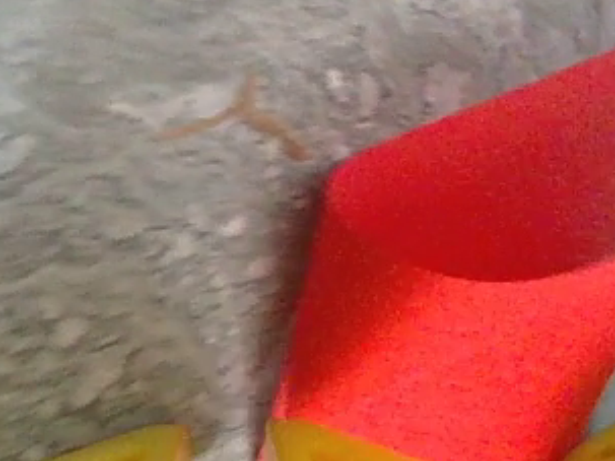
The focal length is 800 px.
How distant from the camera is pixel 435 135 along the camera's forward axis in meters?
0.107

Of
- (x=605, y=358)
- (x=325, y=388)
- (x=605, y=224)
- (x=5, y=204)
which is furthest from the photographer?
(x=605, y=358)

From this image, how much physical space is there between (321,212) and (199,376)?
2.4 cm

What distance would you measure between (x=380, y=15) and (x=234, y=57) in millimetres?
22

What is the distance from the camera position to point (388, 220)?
0.105 meters

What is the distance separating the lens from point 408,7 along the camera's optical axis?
0.095m

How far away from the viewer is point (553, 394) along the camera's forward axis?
164 millimetres

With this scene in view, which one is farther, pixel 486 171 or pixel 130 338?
pixel 486 171

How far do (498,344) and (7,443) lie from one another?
8.7cm

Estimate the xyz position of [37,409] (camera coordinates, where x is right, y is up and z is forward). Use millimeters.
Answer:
(-26, -17, 76)

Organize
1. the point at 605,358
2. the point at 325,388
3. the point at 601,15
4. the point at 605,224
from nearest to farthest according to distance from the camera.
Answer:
1. the point at 325,388
2. the point at 601,15
3. the point at 605,224
4. the point at 605,358

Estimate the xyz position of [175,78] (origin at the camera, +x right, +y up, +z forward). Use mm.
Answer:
(-13, 14, 74)

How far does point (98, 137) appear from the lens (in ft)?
0.229

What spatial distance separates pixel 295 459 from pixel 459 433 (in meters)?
0.067

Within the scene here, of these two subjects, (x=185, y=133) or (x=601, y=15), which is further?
(x=601, y=15)

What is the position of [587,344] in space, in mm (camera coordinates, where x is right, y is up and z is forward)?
(55, -22, 167)

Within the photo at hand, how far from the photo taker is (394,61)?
0.096 m

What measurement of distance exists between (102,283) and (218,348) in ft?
0.066

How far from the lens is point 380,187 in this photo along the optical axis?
4.01 inches

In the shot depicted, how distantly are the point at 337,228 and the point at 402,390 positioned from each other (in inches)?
1.42

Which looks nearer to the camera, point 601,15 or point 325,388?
point 325,388

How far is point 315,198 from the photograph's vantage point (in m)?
0.095

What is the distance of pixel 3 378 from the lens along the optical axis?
0.072 m
